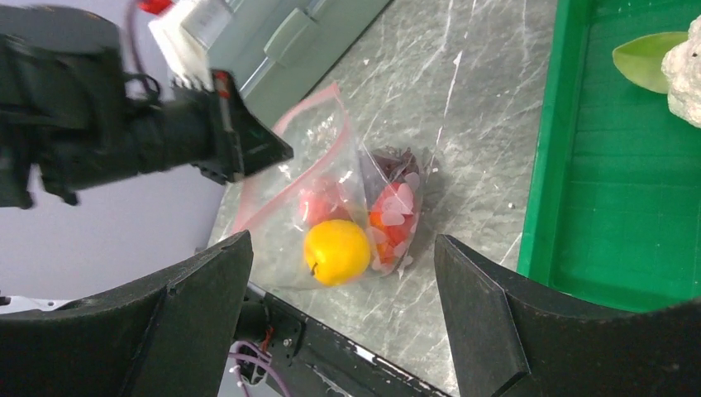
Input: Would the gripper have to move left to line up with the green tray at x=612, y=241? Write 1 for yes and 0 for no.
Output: 0
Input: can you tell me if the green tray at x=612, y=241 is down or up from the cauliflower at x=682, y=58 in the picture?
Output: down
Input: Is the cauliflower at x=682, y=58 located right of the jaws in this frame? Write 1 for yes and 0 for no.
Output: 1
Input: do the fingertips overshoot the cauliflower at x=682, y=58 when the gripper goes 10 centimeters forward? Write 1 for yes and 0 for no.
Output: 0
